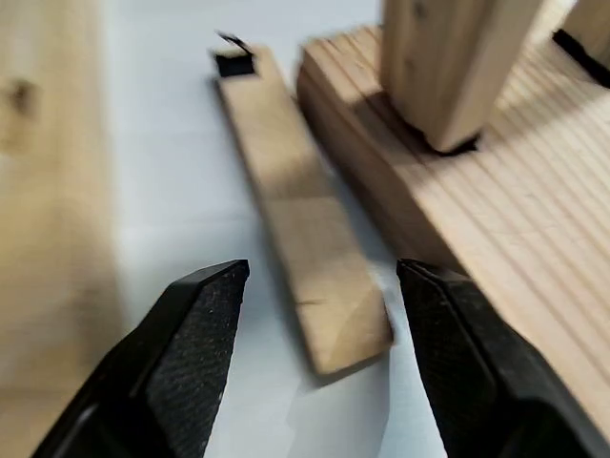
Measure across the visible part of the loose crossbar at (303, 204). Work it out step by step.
Actual span ≈ 3.2 cm
Opposite edges: (262, 219), (338, 193)
Span in pixels = √((338 - 262)² + (219 - 193)²) = 80 px
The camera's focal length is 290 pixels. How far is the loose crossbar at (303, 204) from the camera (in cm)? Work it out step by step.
Depth = focal length × actual span / span in pixels = 290 × 3.2 / 80 = 11.6 cm
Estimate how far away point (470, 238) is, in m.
0.093
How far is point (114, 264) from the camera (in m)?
0.102
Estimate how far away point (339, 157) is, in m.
0.126
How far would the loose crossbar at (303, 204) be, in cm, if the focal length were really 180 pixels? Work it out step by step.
Depth = focal length × actual span / span in pixels = 180 × 3.2 / 80 = 7.2 cm
